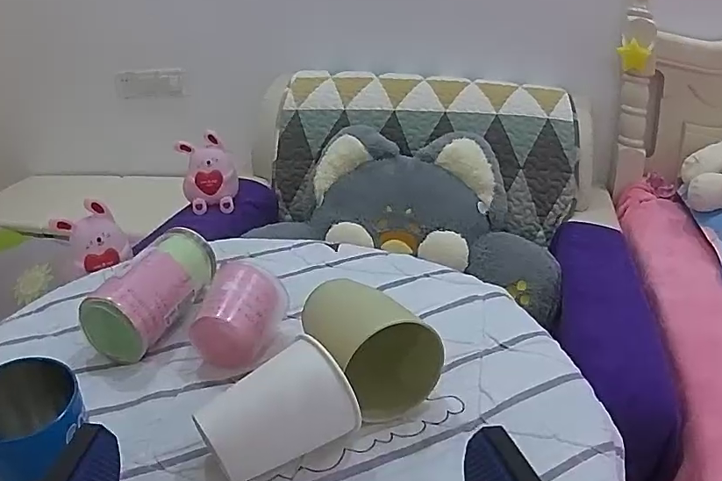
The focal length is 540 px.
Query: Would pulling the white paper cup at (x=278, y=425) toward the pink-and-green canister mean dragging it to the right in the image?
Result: no
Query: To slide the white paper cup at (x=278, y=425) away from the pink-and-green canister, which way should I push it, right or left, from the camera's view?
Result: right
